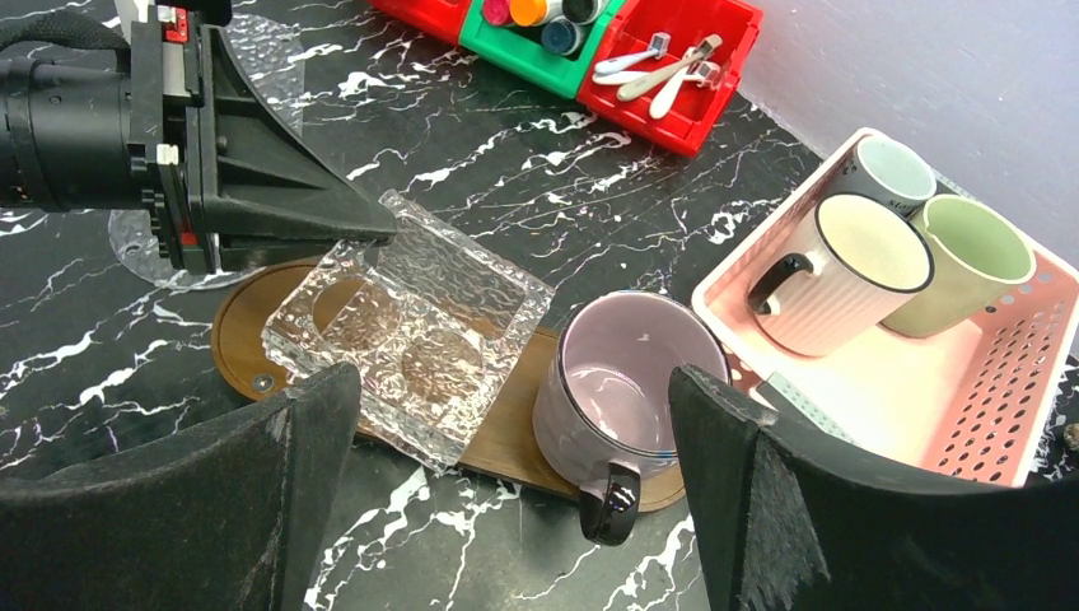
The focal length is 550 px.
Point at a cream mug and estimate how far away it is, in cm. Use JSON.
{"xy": [851, 267], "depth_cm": 34.9}
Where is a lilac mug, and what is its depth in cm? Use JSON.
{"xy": [635, 336], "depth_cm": 31.2}
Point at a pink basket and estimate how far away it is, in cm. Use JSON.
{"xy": [938, 400], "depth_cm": 43.4}
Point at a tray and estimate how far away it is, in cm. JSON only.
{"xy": [504, 457], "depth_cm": 31.8}
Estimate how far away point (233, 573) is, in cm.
8.7
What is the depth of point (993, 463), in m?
0.337
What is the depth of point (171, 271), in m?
0.361
